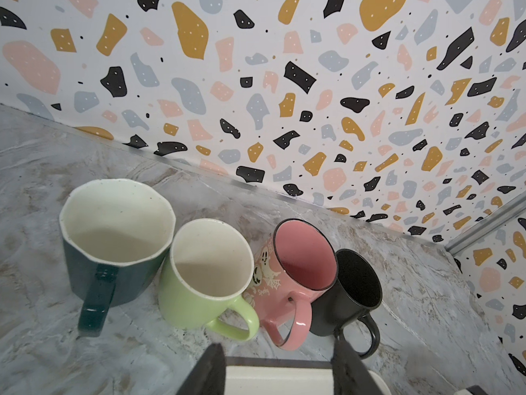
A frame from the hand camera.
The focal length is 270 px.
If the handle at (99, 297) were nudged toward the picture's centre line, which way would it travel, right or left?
Right
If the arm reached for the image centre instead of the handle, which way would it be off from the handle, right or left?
Right
